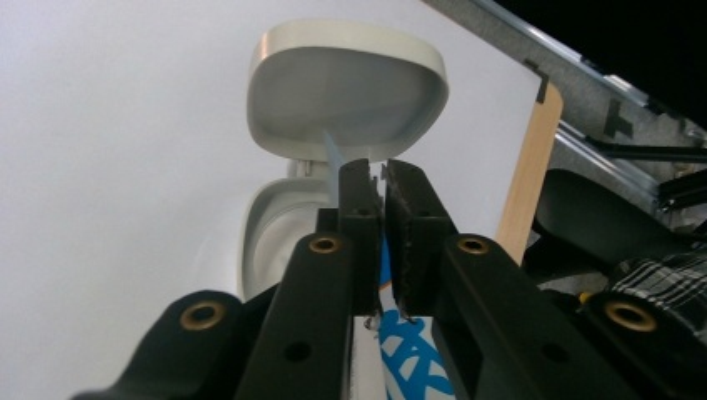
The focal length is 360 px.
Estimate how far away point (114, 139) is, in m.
0.256
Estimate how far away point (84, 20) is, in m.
0.277
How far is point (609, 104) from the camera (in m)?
1.453
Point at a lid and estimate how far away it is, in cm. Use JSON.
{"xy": [349, 79], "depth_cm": 13.2}
